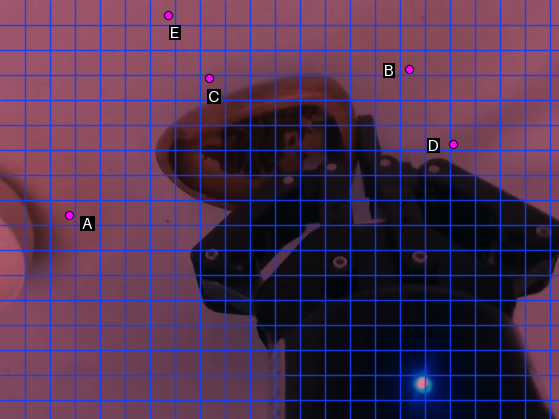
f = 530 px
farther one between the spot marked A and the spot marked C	The spot marked A.
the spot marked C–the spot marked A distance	157mm.
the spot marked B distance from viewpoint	327mm.
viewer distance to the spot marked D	355mm.
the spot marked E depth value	315mm.
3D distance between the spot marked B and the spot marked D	62mm.
